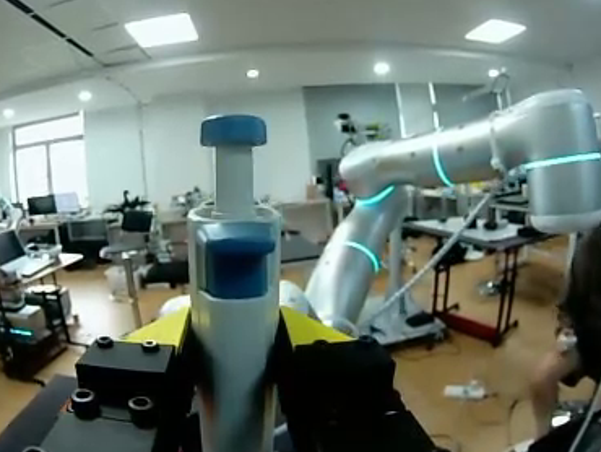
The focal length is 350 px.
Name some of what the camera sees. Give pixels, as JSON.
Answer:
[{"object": "pipette", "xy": [236, 391]}]

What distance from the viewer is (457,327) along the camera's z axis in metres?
2.323

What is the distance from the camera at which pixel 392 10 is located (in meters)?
2.804

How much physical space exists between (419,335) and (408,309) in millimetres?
356

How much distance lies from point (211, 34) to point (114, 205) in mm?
2777

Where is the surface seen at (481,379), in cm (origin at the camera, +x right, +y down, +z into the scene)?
(110.3, 92.0, 169.7)

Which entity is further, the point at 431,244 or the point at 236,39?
the point at 431,244

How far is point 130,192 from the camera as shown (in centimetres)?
481.5

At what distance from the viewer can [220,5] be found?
2.400 m

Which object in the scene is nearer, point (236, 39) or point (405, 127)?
point (236, 39)

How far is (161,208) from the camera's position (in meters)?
4.905

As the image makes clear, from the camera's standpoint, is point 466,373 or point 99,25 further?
point 99,25

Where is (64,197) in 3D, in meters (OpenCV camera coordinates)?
(-3.803, -0.371, 4.651)

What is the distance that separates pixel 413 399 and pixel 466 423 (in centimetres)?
36.3

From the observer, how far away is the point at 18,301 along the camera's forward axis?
2.104 m

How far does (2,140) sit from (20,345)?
471.5 centimetres

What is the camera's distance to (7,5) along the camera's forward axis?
1.374 metres

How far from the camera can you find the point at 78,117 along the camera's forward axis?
4559mm
